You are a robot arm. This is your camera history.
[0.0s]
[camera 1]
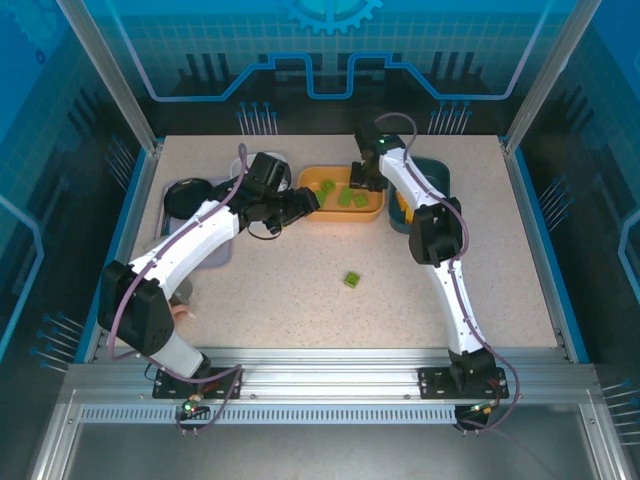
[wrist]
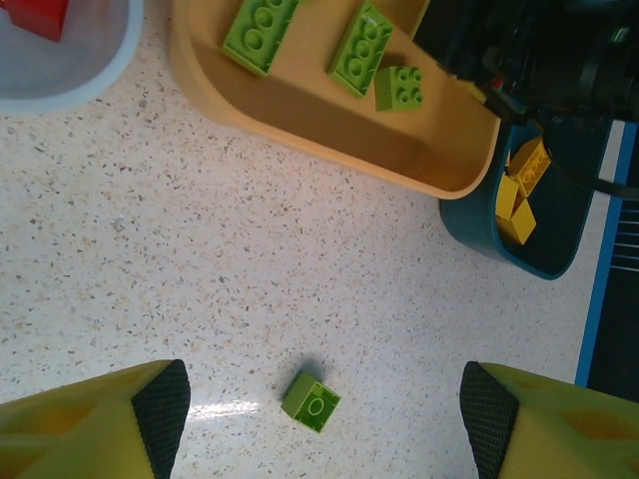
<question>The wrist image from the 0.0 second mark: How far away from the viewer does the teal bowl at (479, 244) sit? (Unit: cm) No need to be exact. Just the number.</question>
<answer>35</answer>
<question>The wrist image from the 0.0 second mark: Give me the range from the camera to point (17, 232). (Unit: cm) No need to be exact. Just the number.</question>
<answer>20</answer>
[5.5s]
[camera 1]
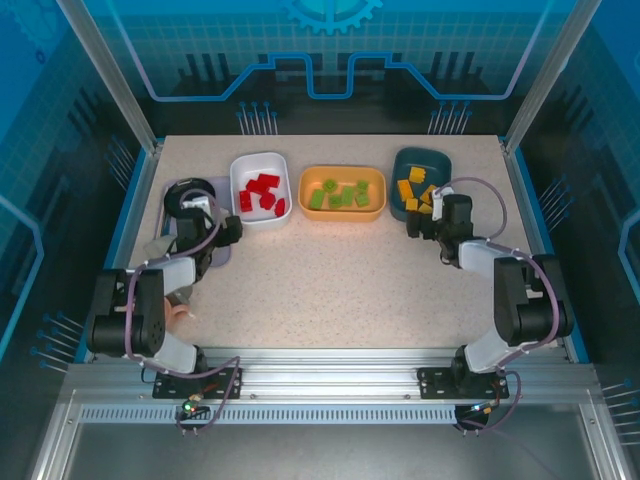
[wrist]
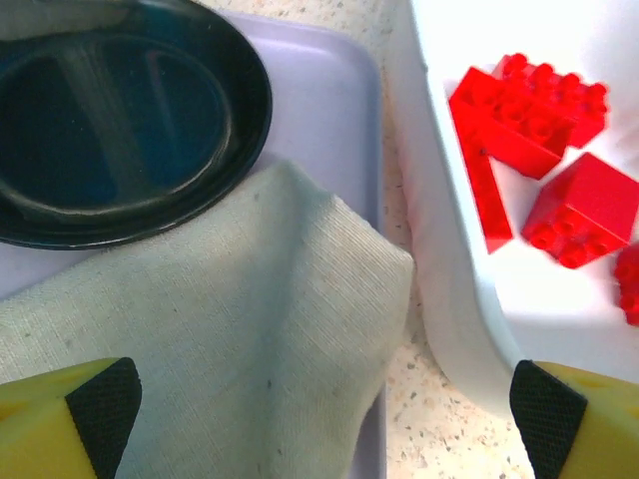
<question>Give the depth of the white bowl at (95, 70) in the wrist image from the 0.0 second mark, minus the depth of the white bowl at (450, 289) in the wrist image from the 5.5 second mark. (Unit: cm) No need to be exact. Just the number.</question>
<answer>3</answer>
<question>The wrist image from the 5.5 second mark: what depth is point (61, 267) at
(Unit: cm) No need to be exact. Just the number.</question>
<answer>15</answer>
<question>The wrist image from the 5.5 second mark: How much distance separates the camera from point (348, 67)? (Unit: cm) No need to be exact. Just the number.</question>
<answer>23</answer>
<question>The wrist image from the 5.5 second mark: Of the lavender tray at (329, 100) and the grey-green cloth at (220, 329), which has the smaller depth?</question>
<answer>grey-green cloth</answer>
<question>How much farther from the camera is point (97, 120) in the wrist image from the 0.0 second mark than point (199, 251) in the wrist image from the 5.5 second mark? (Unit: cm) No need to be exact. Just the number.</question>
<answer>7</answer>
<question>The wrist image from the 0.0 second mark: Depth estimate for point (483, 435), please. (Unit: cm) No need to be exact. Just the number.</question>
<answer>8</answer>
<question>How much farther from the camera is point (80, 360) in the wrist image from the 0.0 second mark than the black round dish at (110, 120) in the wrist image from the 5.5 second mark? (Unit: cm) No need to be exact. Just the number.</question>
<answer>5</answer>
